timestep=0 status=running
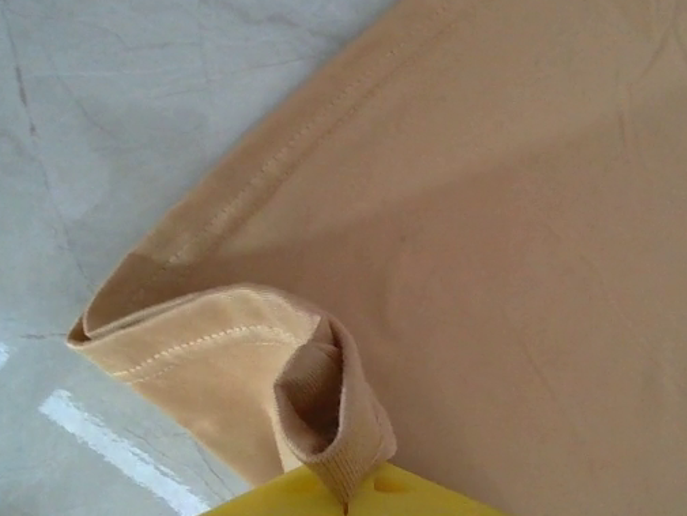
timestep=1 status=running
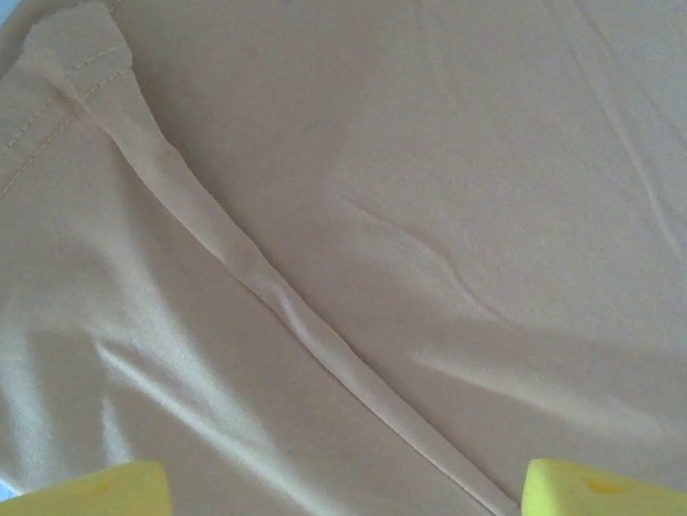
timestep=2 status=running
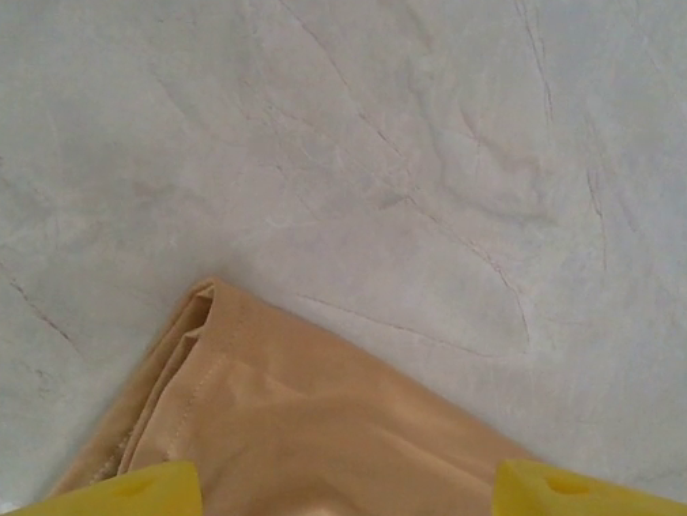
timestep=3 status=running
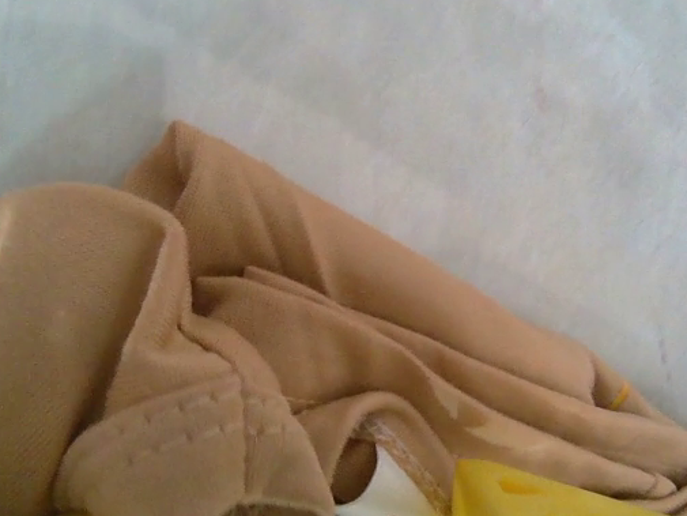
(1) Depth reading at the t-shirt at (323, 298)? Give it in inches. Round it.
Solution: about 3 inches
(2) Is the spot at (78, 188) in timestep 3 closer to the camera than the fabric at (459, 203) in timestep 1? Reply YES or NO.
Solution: YES
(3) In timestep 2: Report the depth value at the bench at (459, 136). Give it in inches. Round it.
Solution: about 9 inches
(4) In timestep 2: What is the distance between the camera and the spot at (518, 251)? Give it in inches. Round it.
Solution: about 9 inches
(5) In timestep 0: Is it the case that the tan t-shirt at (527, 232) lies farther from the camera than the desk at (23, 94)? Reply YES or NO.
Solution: YES
